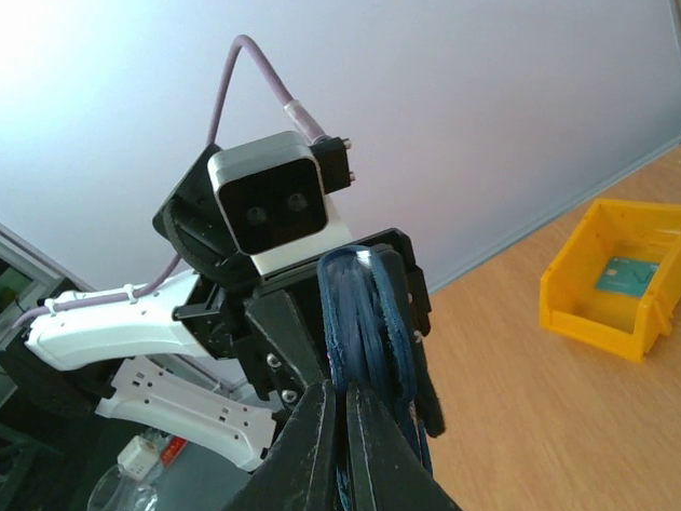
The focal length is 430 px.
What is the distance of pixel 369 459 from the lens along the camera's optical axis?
0.201 feet

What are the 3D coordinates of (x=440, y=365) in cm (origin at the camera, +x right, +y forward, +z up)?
(14.9, 63.0, -16.3)

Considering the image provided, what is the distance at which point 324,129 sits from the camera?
0.633m

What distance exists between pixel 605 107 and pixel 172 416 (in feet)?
2.471

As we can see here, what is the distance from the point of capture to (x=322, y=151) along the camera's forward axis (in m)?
0.174

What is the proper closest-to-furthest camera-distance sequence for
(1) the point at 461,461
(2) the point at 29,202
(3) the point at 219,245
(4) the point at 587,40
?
(3) the point at 219,245 → (1) the point at 461,461 → (4) the point at 587,40 → (2) the point at 29,202

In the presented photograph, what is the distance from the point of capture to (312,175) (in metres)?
0.174

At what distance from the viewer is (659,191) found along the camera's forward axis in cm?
59.4

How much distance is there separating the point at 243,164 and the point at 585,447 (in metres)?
0.470

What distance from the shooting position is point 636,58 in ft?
2.031

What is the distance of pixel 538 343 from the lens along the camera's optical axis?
556mm

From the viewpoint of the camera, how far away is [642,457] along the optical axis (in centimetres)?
40.9

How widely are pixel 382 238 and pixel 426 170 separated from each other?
49.3 cm

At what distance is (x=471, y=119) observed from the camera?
64.6 centimetres

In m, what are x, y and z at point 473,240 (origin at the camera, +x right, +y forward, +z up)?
(0.240, 0.768, 0.027)

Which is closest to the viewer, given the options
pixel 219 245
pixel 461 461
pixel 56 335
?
pixel 219 245

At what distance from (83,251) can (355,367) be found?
74.6 cm

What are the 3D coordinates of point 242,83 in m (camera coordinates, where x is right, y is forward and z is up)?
(-0.136, 0.583, 0.238)

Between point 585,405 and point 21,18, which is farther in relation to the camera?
point 21,18

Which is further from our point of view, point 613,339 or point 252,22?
point 252,22

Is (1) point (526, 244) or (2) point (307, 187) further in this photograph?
(1) point (526, 244)

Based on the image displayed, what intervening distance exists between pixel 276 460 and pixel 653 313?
502mm

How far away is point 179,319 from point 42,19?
0.466m
